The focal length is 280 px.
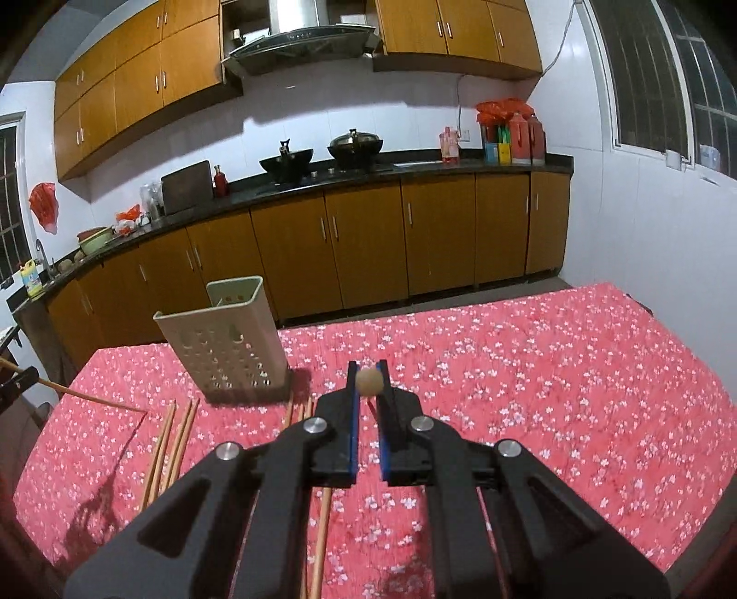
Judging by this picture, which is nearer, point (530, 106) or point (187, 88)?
point (187, 88)

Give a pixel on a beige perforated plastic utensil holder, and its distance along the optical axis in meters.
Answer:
(226, 341), 0.278 meters

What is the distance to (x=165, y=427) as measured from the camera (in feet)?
0.93

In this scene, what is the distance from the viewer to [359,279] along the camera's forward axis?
154.1cm

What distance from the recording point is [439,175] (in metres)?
1.32

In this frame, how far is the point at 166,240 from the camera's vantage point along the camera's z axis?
1.25m

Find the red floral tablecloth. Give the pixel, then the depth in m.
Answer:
(529, 377), 0.309 m

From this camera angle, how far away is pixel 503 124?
1.51m

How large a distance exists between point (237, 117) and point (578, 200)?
2329 millimetres

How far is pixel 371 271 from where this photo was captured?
1526 millimetres

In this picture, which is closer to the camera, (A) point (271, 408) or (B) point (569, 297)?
(A) point (271, 408)

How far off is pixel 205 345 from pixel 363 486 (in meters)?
0.22

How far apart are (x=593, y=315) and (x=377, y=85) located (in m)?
1.88

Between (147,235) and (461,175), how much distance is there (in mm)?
1772

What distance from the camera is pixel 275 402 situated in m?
0.33

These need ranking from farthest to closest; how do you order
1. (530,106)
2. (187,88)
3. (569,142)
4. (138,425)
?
(530,106), (569,142), (187,88), (138,425)

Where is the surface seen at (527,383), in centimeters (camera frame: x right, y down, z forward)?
(19.9, 10.3, 30.1)

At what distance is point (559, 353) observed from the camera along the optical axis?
0.34m

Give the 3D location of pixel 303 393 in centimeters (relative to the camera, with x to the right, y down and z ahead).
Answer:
(-8.1, 11.7, 33.8)
